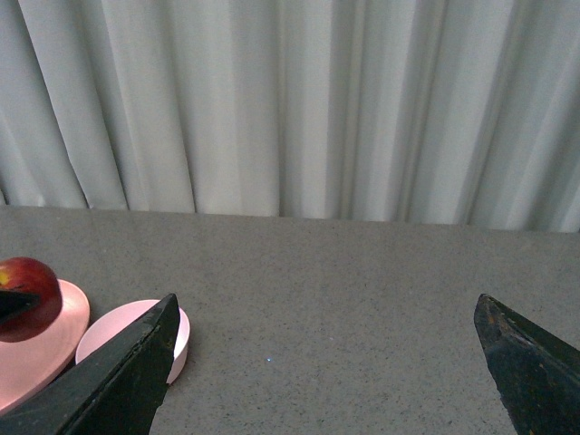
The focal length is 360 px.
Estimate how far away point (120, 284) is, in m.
0.560
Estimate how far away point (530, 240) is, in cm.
65.2
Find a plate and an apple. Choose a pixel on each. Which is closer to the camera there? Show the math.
Plate: pixel (33, 362), depth ≈ 43.1 cm
Apple: pixel (27, 276), depth ≈ 33.4 cm
Compare the depths: 33.4 < 43.1
Closer to the camera: apple
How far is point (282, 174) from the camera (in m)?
0.715
